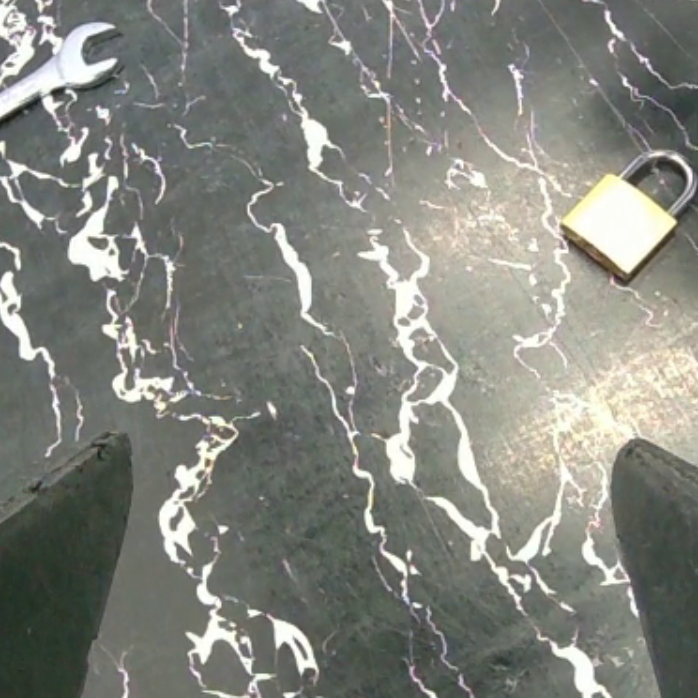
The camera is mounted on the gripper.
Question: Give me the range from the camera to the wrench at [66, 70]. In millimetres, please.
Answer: 440

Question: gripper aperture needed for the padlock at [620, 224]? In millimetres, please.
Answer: 35

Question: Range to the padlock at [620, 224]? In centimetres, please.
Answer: 33.3

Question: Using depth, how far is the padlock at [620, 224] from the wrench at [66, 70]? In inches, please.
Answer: 12.1

